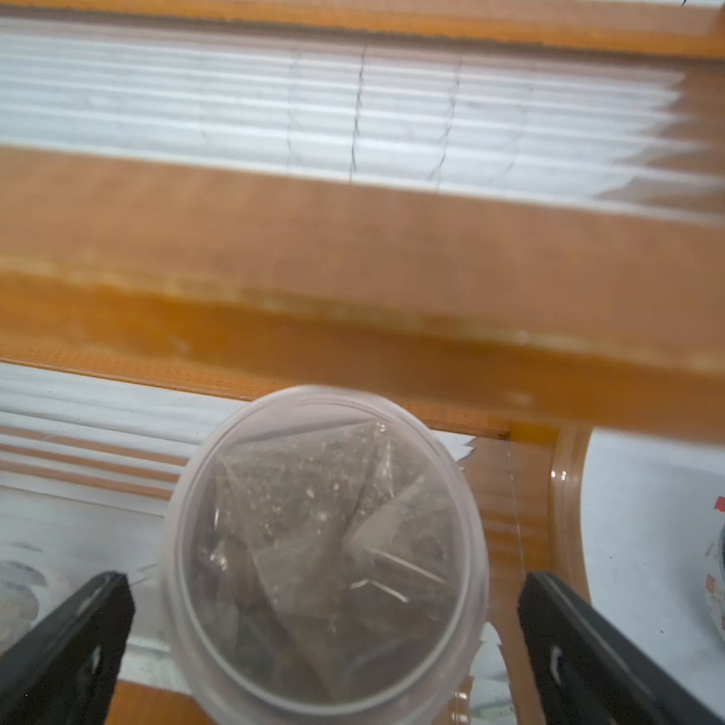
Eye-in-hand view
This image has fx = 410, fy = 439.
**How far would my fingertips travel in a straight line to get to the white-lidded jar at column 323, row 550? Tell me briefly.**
0.4 inches in a straight line.

